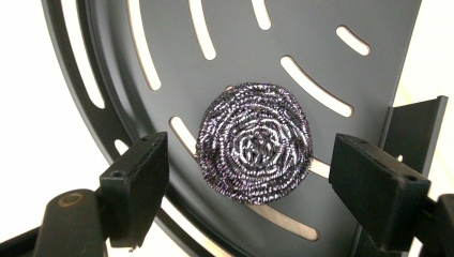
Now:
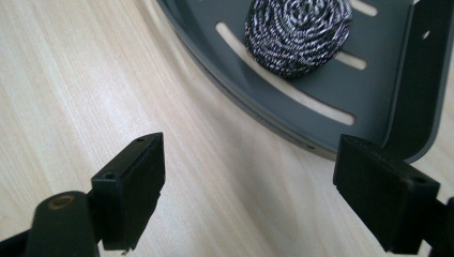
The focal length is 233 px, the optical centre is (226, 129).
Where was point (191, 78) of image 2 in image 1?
hidden
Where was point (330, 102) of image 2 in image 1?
[292, 215]
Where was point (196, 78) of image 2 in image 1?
hidden
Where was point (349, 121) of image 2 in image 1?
[311, 236]
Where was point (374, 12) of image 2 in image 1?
[348, 113]
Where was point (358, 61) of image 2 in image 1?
[326, 169]
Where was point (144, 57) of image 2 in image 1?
[91, 155]
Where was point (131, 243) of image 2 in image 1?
on the gripper
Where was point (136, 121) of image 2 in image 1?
hidden
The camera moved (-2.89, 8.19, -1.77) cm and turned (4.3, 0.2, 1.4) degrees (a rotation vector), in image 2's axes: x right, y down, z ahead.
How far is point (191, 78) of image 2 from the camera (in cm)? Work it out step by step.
Match in image 1: hidden, so can't triangulate
Estimated depth ≈ 16.4 cm
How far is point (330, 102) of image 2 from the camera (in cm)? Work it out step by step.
Match in image 1: (292, 215)
Lens distortion: small
Corrected for the turn = (292, 215) rotated by (-4.3, -0.2, -1.4) degrees = (296, 234)
Shift in y = 234 - 102 = 132 px
Pixels from centre = 234 - 129 = 105 px
Depth = (focal length · move down - pixels from centre · move ahead) / shift = (233 · 8.19 - 105 · (-1.77)) / 132 = (1908.27 - (-185.85)) / 132 = 2094.12 / 132 = 15.9 cm
